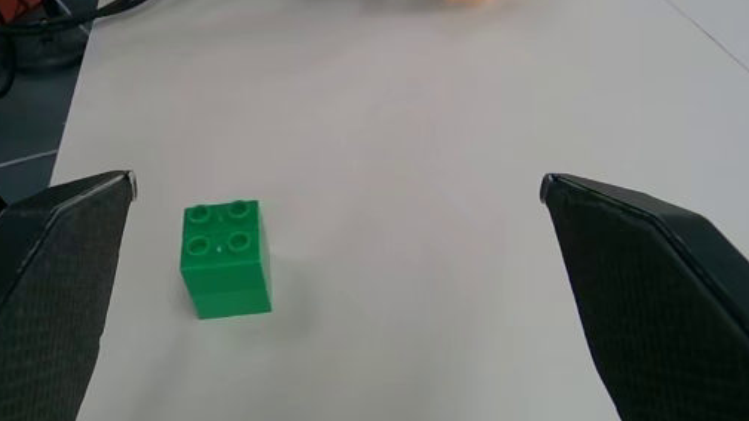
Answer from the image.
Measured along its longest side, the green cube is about 0.05 meters.
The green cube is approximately 0.03 meters in width.
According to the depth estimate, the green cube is 0.22 meters from the camera.
